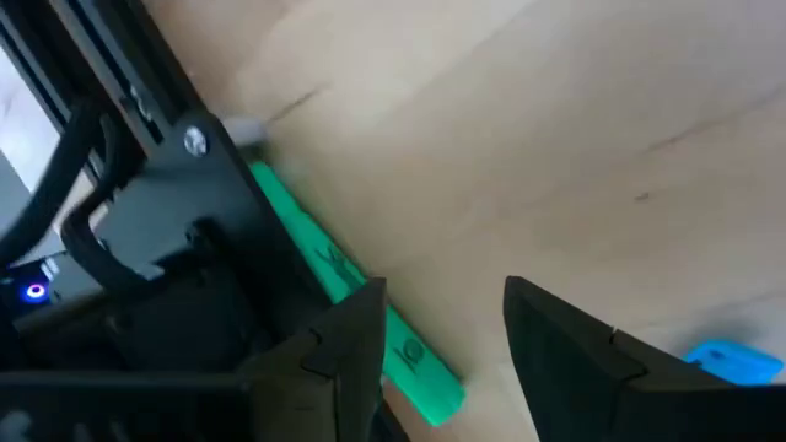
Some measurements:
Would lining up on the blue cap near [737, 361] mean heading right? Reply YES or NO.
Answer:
YES
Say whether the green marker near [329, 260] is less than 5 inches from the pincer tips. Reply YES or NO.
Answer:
YES
